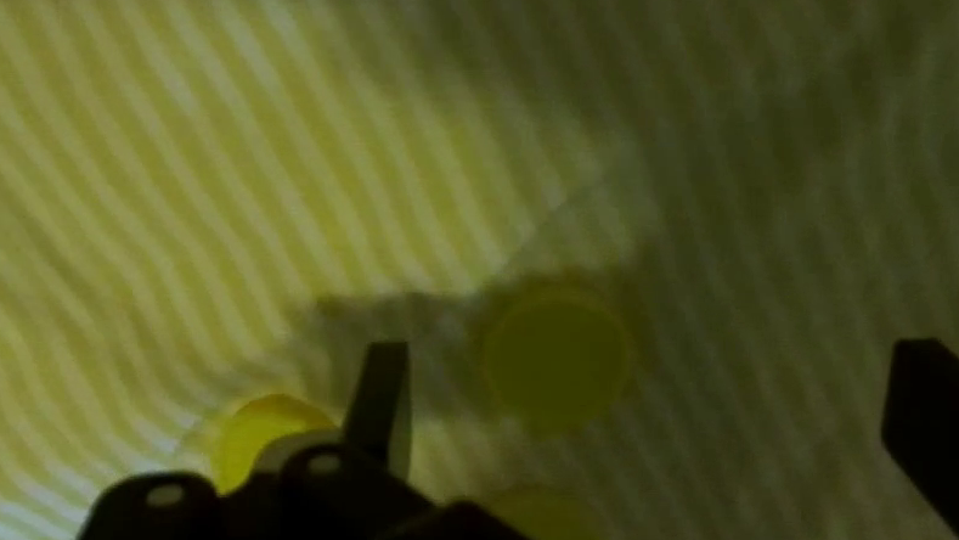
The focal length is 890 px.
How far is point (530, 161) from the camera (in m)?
0.17
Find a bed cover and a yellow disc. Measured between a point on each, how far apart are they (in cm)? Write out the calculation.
Bed cover: at (190, 158), depth ≈ 17.8 cm
Yellow disc: at (558, 352), depth ≈ 18.7 cm
Offset in the image plane ≈ 8.4 cm
Depth offset = 18.7 - 17.8 = 0.9 cm
Distance = sqrt(offset in the image plane^2 + depth offset^2) = sqrt(8.4^2 + 0.9^2) = 8.4 cm
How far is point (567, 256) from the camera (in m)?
0.18
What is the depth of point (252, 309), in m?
0.19
